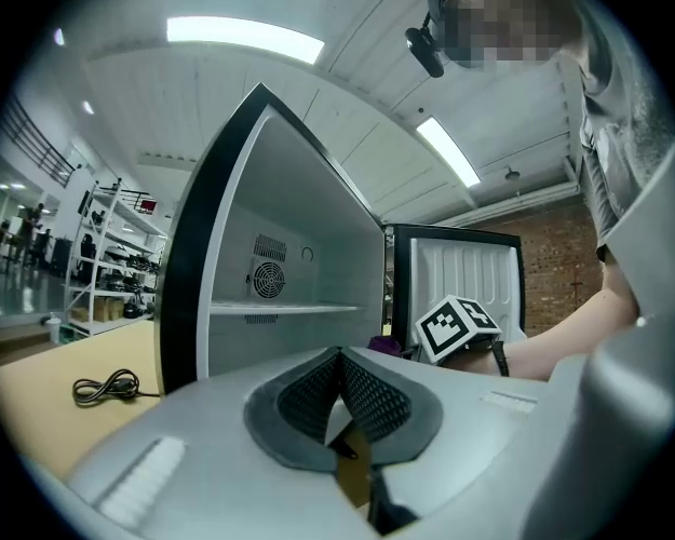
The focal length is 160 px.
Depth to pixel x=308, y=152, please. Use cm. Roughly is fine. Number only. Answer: 18
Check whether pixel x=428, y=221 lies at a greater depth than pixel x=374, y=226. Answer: Yes
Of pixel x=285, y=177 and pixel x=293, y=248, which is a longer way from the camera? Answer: pixel x=293, y=248
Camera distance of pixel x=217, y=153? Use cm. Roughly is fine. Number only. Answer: 9
